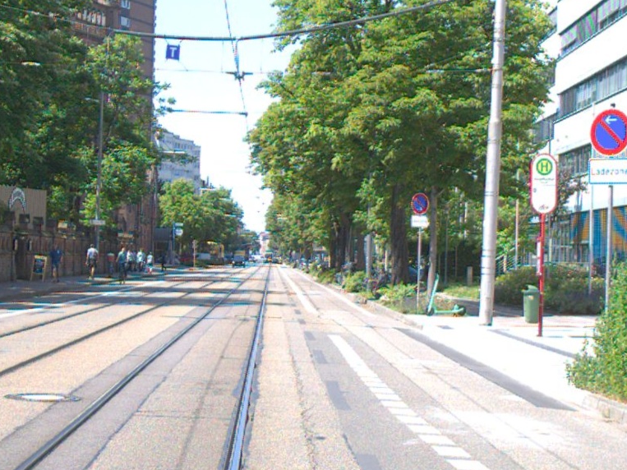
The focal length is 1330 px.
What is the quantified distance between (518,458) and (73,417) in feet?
13.6

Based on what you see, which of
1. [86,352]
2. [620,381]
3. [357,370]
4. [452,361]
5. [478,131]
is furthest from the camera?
[478,131]

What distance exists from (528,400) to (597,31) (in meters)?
49.8

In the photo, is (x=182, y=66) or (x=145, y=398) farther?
(x=182, y=66)

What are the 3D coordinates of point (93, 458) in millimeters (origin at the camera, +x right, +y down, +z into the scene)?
(-1643, 1585, 9813)

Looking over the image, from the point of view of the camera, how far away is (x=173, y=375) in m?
16.8

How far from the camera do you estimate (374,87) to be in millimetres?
38858

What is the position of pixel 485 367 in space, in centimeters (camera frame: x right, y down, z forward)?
(272, 200, 2119)

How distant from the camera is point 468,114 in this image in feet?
131

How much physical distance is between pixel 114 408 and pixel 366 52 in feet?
102

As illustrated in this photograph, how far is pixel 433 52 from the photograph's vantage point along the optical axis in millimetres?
39904

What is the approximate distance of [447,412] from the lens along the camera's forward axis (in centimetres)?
1406

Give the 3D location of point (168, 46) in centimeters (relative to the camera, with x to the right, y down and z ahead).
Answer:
(-343, -424, 3123)

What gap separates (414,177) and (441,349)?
55.9 ft

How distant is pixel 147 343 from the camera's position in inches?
889

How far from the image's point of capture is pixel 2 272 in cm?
5477

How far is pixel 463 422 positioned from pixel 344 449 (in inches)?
108

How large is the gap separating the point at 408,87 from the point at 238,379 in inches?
909

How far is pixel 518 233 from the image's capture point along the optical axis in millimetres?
64675

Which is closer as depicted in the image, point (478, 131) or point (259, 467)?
point (259, 467)

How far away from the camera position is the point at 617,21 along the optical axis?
59.1 meters

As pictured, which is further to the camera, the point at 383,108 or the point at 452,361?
the point at 383,108

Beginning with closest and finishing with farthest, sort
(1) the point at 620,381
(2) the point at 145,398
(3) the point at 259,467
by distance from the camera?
(3) the point at 259,467, (2) the point at 145,398, (1) the point at 620,381
